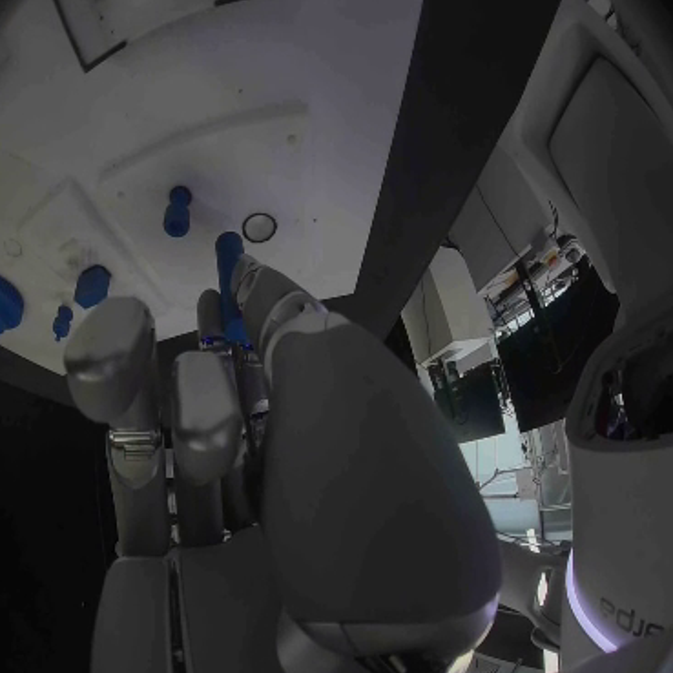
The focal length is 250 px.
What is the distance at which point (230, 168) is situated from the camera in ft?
0.355

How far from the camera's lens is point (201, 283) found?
6.67 inches

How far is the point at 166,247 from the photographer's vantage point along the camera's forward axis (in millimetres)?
129

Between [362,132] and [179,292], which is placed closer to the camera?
[362,132]

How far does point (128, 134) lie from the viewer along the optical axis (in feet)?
0.243

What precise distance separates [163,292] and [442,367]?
5.610 ft

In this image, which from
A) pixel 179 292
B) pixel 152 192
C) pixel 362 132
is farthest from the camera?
pixel 179 292

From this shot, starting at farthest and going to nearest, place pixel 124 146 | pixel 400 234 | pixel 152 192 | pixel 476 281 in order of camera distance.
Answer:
pixel 476 281 → pixel 400 234 → pixel 152 192 → pixel 124 146

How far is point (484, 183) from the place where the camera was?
0.899 m

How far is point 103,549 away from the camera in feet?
1.150

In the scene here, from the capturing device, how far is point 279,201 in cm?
13.7

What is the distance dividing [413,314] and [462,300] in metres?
0.346

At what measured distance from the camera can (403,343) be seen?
1472 mm

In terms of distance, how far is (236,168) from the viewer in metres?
0.110

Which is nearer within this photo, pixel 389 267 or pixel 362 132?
pixel 362 132

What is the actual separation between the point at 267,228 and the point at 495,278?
3.381 ft

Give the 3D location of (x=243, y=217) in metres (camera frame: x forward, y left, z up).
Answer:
(0.136, 0.054, 0.059)

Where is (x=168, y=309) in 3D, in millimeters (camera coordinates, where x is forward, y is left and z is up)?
(180, 143, 23)

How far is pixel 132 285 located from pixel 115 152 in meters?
0.088

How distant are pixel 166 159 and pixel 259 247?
80 mm

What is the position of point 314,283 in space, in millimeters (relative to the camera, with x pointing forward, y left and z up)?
(223, 20, 39)

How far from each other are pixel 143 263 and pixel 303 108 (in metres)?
0.126
